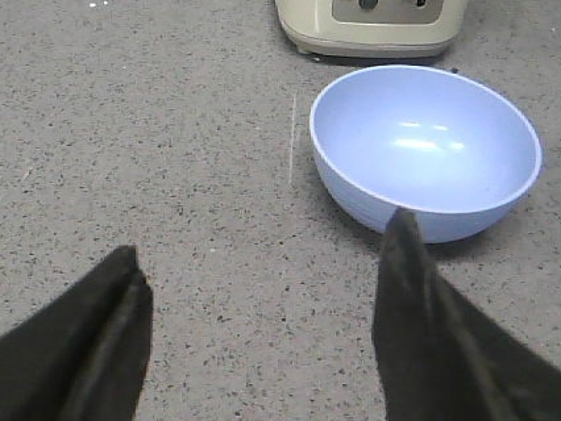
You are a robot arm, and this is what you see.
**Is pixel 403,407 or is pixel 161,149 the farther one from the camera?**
pixel 161,149

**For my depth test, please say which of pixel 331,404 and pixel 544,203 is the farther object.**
pixel 544,203

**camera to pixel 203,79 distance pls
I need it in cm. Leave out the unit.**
49.2

